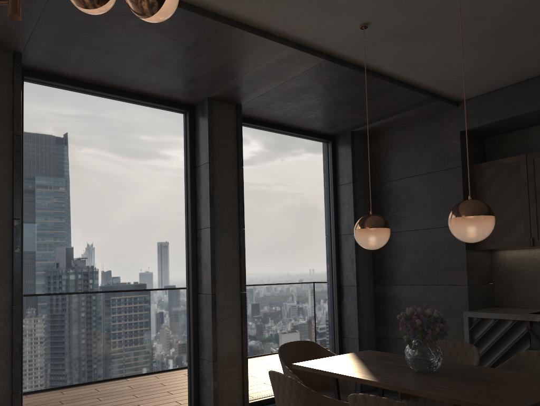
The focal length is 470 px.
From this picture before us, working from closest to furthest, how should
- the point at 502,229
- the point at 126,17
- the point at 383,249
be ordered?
the point at 126,17 < the point at 502,229 < the point at 383,249

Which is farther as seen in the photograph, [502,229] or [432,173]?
[432,173]

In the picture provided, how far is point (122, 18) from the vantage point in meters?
3.08

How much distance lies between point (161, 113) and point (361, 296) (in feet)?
9.76

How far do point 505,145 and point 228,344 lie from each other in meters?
3.47

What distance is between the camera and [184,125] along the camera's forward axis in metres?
4.56

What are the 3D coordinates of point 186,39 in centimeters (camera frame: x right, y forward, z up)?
(-58, 336, 113)

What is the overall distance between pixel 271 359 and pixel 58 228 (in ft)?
8.13

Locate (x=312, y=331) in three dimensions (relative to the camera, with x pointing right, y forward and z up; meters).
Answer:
(0.48, 5.19, -1.45)

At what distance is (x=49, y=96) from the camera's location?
3.84 m

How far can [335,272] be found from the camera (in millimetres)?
5498

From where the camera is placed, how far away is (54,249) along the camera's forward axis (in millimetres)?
3682

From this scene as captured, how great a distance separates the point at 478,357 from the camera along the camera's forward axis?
3181 millimetres

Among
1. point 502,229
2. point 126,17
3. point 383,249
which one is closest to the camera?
point 126,17

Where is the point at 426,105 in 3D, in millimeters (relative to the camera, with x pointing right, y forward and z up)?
(1562, 4784, 968)

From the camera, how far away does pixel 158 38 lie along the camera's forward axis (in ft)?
11.0

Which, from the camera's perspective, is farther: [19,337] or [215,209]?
[215,209]

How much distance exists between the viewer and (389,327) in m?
5.29

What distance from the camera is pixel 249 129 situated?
5.04 metres

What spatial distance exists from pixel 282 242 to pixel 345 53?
7.00ft

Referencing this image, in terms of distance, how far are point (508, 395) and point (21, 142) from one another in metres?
3.64

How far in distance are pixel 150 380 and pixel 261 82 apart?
9.06 feet

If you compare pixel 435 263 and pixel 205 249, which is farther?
pixel 435 263
